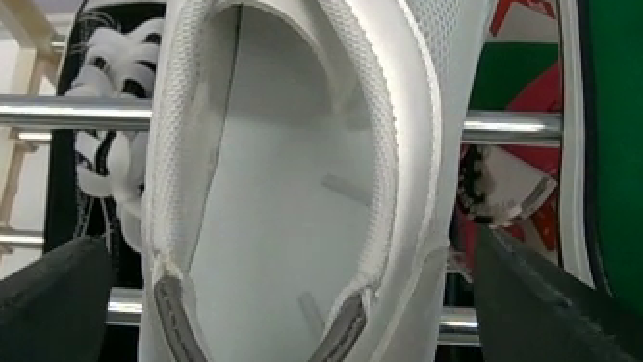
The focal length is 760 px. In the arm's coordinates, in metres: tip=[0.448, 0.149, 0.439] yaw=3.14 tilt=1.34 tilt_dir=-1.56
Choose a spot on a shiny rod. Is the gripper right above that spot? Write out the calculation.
Shiny rod: at (0, 110)
Spot straight below the gripper: (302, 289)
Gap right in the picture ≈ -0.093 m
Gap up in the picture ≈ 0.064 m
Picture right, in the arm's axes = (cos(yaw), sin(yaw)) = (cos(3.14), sin(3.14)) = (-1.000, 0.002)
Picture up, in the arm's axes = (-sin(yaw), cos(yaw)) = (-0.002, -1.000)
Move = gap right × picture right + gap up × picture up = -0.093 × (-1.000, 0.002) + 0.064 × (-0.002, -1.000) = (0.093, -0.064) m
Target = tip + move = (0.448, 0.149) + (0.093, -0.064) = (0.541, 0.085) m
Distance to move = √(0.093² + (-0.064)²) = 0.113 m
Lined up (within 0.02 m)? 0.113 ≥ 0.02, so no
